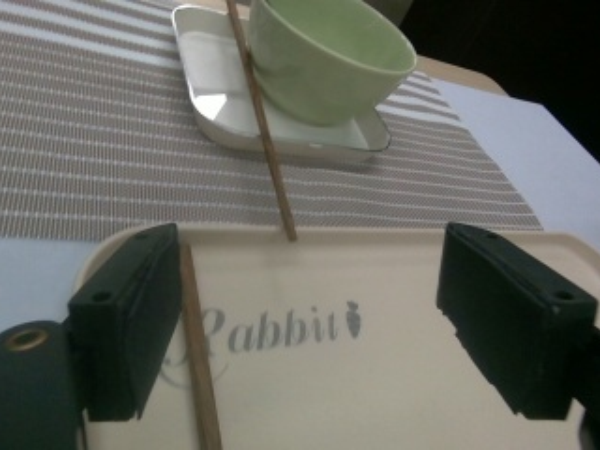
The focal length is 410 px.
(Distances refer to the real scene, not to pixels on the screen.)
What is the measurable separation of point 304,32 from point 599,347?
1.005 ft

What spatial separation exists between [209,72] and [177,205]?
0.132 metres

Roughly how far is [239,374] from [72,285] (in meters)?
0.076

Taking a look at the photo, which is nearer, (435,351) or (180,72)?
(435,351)

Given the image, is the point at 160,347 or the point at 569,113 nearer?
the point at 160,347

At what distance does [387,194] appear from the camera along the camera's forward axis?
0.291 metres

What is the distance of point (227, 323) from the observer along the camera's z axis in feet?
0.570

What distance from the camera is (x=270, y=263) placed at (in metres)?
0.205

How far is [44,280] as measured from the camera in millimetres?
153

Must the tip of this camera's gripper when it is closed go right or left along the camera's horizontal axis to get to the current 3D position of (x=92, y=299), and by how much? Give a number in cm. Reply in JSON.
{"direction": "left", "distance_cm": 3.6}

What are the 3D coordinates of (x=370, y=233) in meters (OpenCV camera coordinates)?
(0.040, 0.005, 0.239)

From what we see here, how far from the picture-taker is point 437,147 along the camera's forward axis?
37.2cm

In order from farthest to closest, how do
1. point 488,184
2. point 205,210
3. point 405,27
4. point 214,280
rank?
point 405,27, point 488,184, point 205,210, point 214,280

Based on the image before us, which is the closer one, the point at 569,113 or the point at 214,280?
the point at 214,280

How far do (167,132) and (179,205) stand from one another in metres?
0.057

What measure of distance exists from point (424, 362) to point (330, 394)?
0.059 metres

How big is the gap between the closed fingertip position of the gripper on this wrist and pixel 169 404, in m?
0.081

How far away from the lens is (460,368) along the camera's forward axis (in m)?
0.215

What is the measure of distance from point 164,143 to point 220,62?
0.356 ft

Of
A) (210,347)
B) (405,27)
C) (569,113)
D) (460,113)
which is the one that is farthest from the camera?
(405,27)

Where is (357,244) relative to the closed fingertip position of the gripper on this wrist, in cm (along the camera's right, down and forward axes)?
(3.1, 0.4, 12.4)

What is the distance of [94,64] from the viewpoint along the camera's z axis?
0.809 ft

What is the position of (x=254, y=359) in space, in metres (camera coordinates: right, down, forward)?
(-0.019, 0.056, 0.169)

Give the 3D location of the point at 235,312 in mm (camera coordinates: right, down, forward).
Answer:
(-29, 39, 179)

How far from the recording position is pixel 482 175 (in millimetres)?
372

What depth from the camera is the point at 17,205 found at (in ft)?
0.551

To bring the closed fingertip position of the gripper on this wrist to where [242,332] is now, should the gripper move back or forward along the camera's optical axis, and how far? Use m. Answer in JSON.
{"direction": "forward", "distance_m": 0.061}
